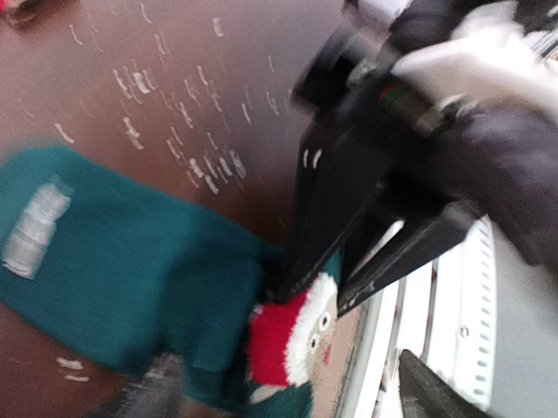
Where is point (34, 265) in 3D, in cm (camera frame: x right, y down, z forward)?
(-11.6, 2.2, 9.9)

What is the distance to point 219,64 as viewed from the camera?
0.204 m

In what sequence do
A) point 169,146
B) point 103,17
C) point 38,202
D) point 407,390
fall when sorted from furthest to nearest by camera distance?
point 103,17
point 169,146
point 38,202
point 407,390

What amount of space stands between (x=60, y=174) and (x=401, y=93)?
162 mm

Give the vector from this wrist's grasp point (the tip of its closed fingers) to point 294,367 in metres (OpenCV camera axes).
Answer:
(0.002, 0.003, 0.006)

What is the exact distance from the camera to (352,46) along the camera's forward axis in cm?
8.5

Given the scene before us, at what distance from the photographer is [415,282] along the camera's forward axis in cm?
18.3

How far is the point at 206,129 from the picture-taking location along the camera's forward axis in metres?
0.173

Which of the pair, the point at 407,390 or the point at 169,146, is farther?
the point at 169,146

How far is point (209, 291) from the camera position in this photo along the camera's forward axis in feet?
0.410

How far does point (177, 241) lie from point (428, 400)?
0.123m

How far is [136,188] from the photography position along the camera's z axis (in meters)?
0.138

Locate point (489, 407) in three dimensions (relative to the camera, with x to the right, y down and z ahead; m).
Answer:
(0.158, 0.148, 0.158)

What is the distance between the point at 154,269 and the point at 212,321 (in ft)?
0.119

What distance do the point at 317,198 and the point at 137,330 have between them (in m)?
0.094

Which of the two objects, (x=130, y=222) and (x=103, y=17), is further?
(x=103, y=17)

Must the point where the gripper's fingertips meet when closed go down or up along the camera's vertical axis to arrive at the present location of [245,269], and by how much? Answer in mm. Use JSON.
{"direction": "up", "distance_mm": 28}

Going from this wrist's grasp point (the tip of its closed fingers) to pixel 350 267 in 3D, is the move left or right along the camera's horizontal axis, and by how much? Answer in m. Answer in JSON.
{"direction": "right", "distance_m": 0.028}

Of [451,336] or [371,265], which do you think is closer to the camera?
[371,265]

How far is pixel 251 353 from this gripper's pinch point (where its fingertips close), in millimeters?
20

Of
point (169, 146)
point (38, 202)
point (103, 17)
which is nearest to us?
point (38, 202)

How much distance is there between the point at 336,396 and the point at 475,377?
0.396 ft

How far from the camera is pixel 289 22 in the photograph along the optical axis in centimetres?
27.7

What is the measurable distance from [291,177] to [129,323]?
0.407 ft

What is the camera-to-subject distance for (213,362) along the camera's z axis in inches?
4.34

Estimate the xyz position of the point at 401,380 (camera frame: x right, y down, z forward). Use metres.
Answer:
(0.038, 0.054, 0.083)

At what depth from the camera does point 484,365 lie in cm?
17.2
